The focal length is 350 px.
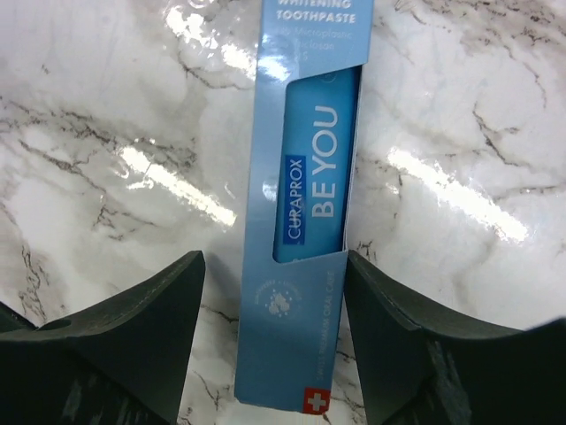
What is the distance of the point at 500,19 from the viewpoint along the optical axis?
0.135 m

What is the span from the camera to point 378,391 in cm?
9.2

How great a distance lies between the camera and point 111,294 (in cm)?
16.6

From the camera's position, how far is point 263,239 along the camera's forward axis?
12.3cm

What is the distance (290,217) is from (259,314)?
3.7 cm

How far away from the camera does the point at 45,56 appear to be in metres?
0.156

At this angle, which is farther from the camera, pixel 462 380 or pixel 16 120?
pixel 16 120

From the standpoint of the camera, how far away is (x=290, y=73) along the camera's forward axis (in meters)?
0.117

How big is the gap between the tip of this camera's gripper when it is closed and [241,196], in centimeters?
3.1

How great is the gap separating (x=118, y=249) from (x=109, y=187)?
2.9 cm

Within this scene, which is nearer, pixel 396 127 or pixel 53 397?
pixel 53 397

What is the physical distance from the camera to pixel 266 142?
120 mm

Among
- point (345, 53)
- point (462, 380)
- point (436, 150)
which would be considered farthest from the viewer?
point (436, 150)

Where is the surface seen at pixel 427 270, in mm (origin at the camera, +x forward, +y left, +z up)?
(149, -61, -24)

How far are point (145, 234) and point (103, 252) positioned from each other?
0.078ft

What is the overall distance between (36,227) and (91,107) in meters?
0.065

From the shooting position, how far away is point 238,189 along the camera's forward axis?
0.504 ft

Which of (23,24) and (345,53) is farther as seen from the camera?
(23,24)

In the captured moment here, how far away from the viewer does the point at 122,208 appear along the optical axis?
160 millimetres

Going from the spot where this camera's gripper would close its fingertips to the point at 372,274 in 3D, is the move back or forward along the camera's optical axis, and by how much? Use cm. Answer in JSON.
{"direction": "back", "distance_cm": 3.5}

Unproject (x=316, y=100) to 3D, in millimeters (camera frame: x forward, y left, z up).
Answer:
(125, -11, 41)

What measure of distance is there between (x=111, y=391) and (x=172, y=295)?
39 millimetres

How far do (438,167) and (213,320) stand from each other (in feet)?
0.396

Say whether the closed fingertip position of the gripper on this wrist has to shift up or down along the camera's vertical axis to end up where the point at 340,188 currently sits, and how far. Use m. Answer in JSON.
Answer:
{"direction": "up", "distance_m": 0.029}

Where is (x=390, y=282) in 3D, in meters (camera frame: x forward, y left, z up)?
(0.105, -0.032, -0.021)

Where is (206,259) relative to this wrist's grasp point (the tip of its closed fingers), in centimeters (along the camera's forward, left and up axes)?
(1.0, 3.0, -0.1)

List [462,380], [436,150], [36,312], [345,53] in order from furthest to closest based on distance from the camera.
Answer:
1. [36,312]
2. [436,150]
3. [345,53]
4. [462,380]
